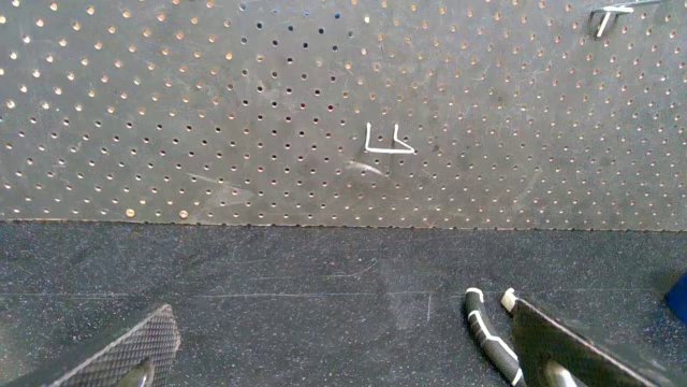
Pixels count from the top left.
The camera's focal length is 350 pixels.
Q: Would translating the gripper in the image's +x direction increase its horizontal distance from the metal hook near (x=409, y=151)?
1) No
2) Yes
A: 1) No
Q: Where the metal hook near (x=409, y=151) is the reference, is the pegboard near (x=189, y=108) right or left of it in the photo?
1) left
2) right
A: 1) left
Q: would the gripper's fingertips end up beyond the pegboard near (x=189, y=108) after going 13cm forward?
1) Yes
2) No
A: 2) No
